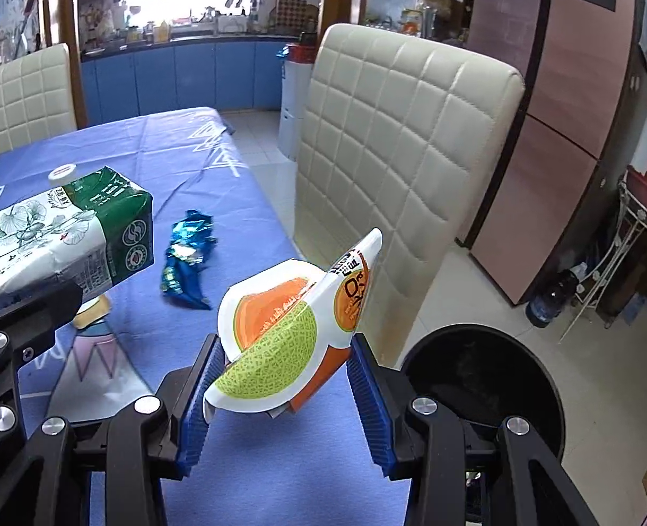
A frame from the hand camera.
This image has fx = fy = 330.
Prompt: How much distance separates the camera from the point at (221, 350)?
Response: 11.2 cm

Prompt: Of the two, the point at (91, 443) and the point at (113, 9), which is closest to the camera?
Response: the point at (91, 443)

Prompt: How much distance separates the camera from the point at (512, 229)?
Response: 134.1 cm

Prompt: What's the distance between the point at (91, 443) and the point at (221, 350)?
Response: 6.0 cm

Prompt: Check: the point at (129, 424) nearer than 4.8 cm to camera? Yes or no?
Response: no

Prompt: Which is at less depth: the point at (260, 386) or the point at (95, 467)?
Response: the point at (95, 467)

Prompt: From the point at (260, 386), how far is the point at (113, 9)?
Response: 376.6 cm

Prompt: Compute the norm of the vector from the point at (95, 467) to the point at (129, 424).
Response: 1.7 cm

